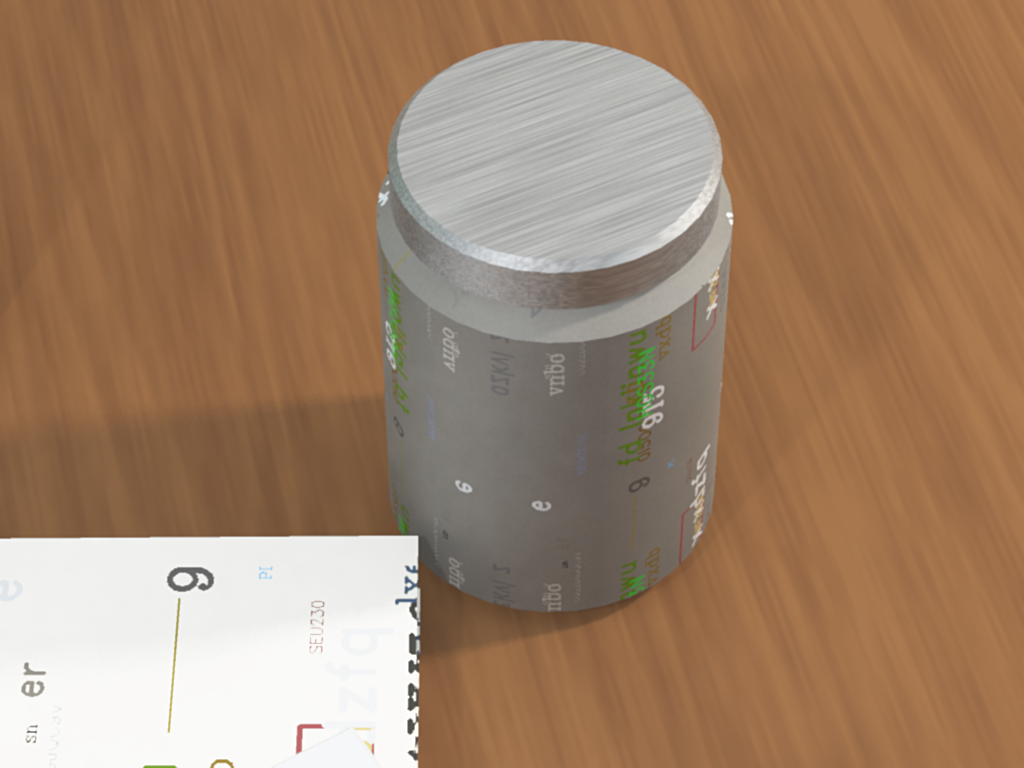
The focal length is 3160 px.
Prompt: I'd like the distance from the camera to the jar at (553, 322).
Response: It's roughly 0.669 meters from the lens.

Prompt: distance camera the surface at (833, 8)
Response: 0.889 meters.

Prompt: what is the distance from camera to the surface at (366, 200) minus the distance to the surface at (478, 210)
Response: Around 0.170 meters deeper.

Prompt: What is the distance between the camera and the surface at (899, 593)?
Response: That's 0.749 meters.

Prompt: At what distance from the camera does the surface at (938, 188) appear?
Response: It's 0.841 meters away.

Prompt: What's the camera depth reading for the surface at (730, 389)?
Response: The camera is 0.793 meters from the surface at (730, 389).

